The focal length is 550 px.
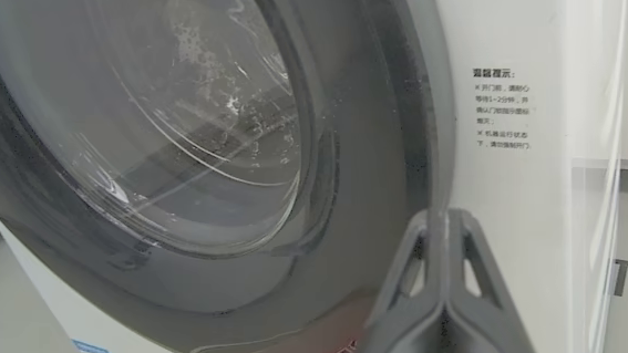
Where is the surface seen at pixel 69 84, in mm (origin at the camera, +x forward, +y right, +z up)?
(455, -181, 68)

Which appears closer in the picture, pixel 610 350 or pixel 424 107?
pixel 424 107

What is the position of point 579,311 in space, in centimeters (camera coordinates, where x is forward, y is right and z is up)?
(35.8, 18.8, -9.7)

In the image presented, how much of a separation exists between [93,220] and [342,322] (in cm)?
23.2

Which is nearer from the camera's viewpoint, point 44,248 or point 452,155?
point 452,155

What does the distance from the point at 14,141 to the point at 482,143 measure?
1.192 ft

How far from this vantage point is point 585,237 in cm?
35.8

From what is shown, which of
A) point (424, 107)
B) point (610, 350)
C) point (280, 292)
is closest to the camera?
point (424, 107)

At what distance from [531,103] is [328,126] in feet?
0.365

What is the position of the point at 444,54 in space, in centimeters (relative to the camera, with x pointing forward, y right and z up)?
(29.0, 6.9, 6.6)

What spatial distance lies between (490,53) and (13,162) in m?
0.377

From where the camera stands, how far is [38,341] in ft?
3.428

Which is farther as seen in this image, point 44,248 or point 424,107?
point 44,248

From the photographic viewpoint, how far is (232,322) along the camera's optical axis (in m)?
0.424

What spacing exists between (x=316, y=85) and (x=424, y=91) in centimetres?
5.9

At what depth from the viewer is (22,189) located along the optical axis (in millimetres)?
473

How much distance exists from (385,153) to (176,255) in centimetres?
23.1

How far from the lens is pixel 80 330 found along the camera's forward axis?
2.290 feet

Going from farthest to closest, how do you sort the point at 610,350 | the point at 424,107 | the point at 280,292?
1. the point at 610,350
2. the point at 280,292
3. the point at 424,107

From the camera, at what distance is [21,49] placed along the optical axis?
17.39 inches

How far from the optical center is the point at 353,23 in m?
0.268

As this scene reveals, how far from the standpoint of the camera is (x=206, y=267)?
1.432 ft

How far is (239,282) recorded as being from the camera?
16.34 inches
